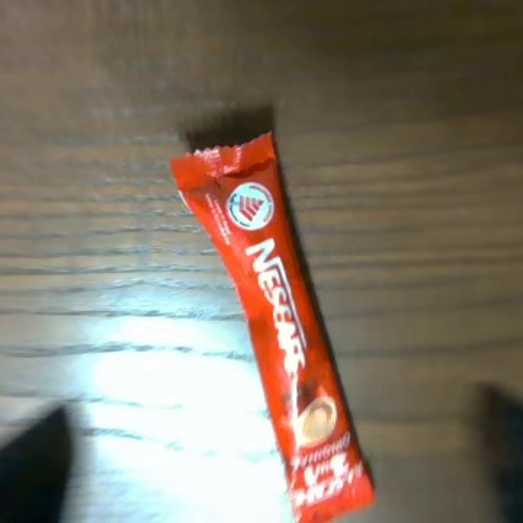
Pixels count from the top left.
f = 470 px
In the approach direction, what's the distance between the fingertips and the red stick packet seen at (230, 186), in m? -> 0.07
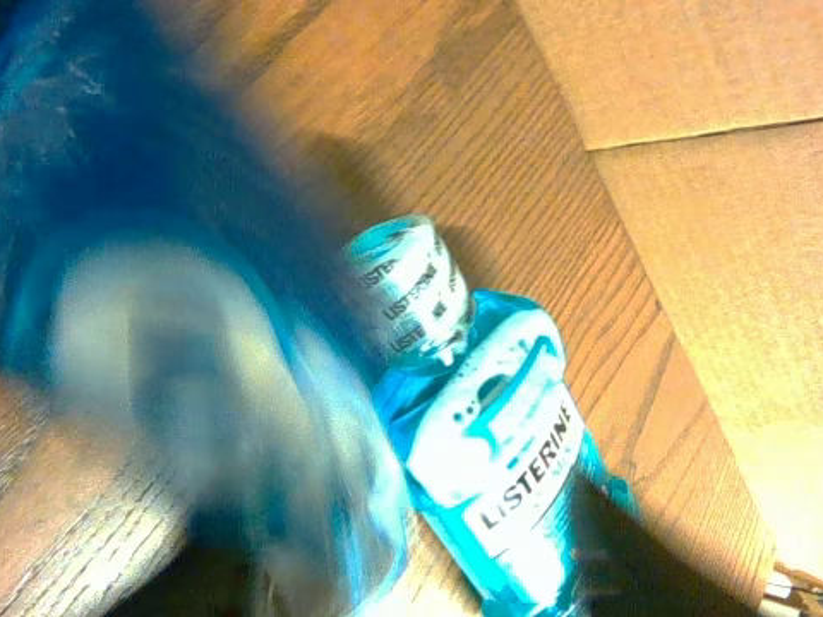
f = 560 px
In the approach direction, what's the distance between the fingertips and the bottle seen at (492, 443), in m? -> 0.06
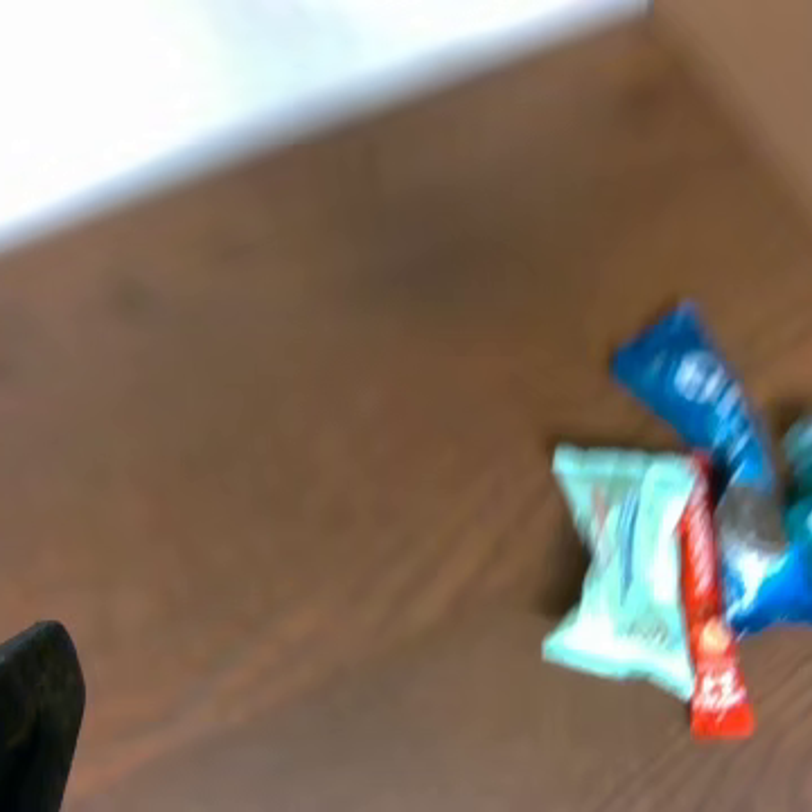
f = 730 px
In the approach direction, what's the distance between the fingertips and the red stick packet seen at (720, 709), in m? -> 0.23
